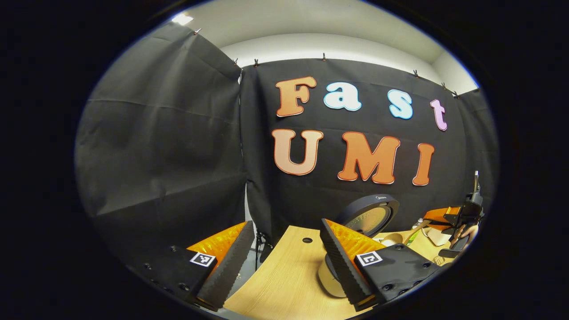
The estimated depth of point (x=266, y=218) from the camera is 108 centimetres.
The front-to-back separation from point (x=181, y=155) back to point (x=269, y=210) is 58 centimetres.
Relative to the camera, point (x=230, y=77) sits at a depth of 82 centimetres.
